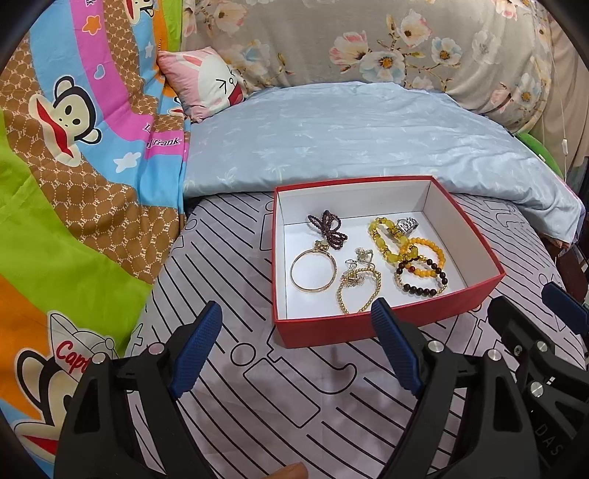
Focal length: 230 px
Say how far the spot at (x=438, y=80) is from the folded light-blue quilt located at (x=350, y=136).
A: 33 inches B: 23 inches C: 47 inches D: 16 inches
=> A
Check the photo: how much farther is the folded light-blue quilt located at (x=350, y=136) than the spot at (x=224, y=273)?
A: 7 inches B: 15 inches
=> A
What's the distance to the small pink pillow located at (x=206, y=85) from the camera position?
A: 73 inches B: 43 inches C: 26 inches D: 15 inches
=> C
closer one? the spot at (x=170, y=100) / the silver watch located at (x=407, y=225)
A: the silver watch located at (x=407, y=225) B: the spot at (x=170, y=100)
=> A
